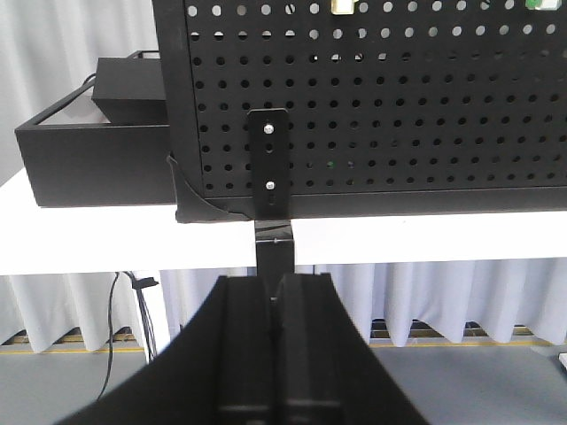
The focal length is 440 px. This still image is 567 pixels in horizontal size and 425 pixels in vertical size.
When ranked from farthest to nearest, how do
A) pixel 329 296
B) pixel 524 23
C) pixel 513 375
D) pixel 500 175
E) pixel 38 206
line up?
pixel 513 375 → pixel 38 206 → pixel 500 175 → pixel 524 23 → pixel 329 296

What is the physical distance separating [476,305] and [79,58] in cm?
129.7

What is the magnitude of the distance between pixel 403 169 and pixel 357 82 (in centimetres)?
7.9

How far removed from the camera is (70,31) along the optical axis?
100.4 centimetres

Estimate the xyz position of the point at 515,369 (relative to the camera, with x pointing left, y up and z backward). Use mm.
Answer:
(-709, -516, -1289)

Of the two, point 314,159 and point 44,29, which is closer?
point 314,159

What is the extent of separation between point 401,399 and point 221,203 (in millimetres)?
294

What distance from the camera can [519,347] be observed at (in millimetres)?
1360

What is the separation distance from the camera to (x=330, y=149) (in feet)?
1.10

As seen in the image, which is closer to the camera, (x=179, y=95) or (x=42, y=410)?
(x=179, y=95)

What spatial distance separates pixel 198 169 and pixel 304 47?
0.12 metres

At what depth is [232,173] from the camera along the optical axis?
34.1 cm

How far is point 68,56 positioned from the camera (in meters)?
1.05

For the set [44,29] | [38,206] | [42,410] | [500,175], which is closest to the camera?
[500,175]

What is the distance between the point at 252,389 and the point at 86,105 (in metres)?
0.43

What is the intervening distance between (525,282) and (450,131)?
1.20 meters

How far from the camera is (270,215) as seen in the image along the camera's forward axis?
35.4 centimetres

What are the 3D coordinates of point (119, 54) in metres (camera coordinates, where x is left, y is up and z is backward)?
(0.366, 0.333, -1.050)

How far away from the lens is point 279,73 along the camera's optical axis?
1.008 ft

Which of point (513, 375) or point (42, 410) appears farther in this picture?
point (513, 375)

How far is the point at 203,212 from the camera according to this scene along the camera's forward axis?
357 mm

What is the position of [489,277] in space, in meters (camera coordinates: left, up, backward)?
(-0.645, -0.250, -1.312)

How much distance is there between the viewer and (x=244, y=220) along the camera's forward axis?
14.18 inches
